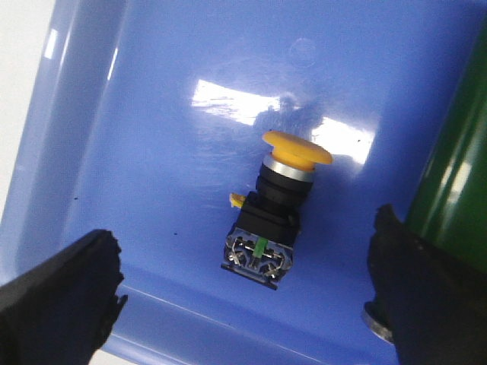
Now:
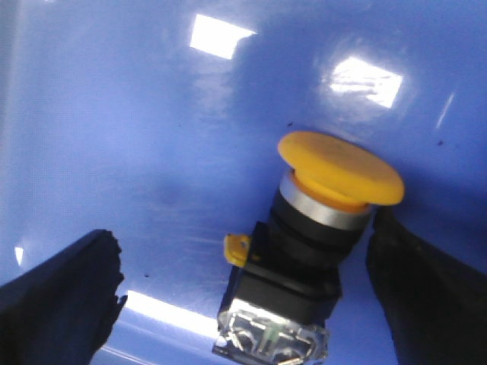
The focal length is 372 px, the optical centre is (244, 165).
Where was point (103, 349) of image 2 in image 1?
[140, 291]
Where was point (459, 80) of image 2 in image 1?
[365, 104]
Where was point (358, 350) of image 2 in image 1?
[316, 283]
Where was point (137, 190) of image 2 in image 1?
[173, 173]
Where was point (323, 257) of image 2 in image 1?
[288, 198]
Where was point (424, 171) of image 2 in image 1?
[350, 158]
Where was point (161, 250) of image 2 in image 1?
[187, 214]
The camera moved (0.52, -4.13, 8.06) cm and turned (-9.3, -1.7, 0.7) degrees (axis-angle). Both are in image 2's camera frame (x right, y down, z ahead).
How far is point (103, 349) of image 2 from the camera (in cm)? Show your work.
In image 1: (140, 291)
Lens distortion: small
Without the rotation = (140, 291) rotated by (9.3, 1.7, -0.7) degrees = (157, 227)
Parallax in y = 227 - 349 = -122 px
Pixels from centre = 227 - 165 = 62 px
Depth = (focal length · move down - pixels from centre · move ahead) / parallax = (372 · (-4.13) - 62 · 8.06) / (-122) = (-1536.36 - 499.72) / (-122) = -2036.08 / (-122) = 16.7 cm
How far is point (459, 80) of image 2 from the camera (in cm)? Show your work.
In image 1: (365, 104)
Lens distortion: small
Without the rotation = (365, 104) rotated by (9.3, 1.7, -0.7) degrees = (382, 37)
Parallax in x = 382 - 459 = -77 px
Pixels from centre = 382 - 244 = 138 px
Depth = (focal length · move right - pixels from centre · move ahead) / parallax = (372 · 0.52 - 138 · 8.06) / (-77) = (193.44 - 1112.28) / (-77) = -918.84 / (-77) = 11.9 cm
